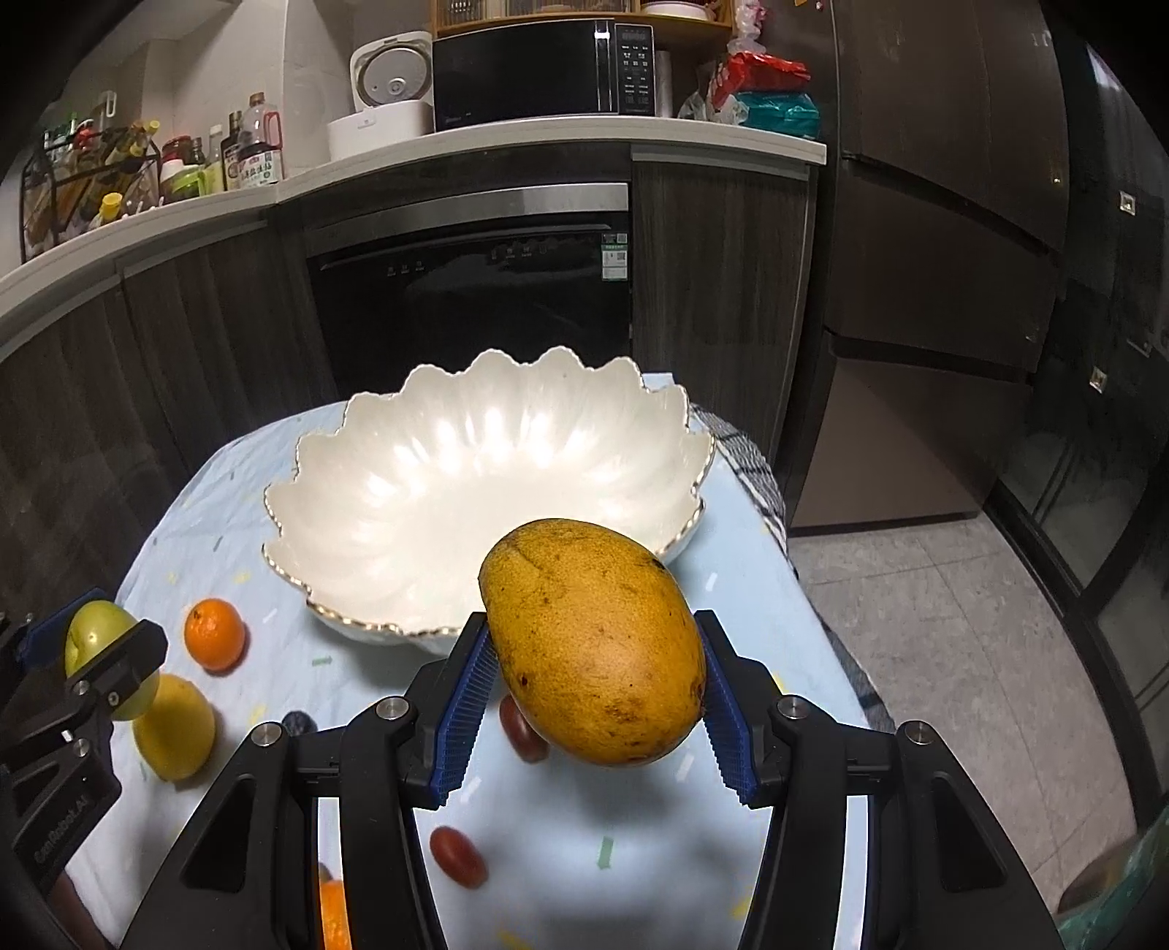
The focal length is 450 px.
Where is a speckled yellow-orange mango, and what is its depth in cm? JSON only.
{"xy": [596, 644], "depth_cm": 8.9}
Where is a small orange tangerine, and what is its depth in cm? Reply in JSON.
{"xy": [214, 634], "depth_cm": 19.3}
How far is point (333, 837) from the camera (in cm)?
13.9
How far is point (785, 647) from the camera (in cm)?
21.5
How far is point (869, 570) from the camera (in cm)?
87.4
